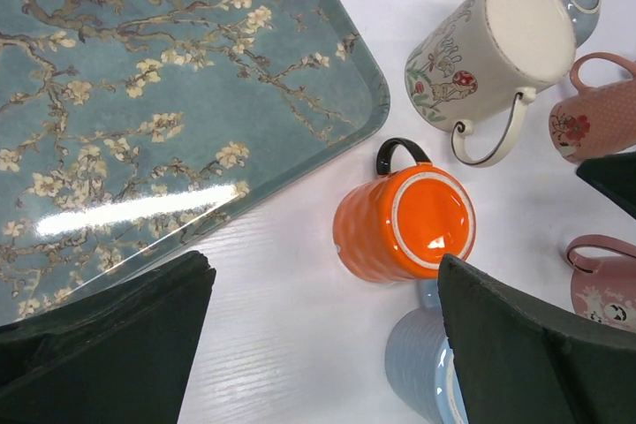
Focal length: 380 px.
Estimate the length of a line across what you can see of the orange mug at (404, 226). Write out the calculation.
True size: about 10.6 cm
Endpoints: (366, 280), (445, 172)
Size in pixels = sqrt((445 - 366)^2 + (280 - 172)^2) = 134 px
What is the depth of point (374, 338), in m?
0.332
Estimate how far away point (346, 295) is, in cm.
32.8
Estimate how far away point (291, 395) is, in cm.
29.9
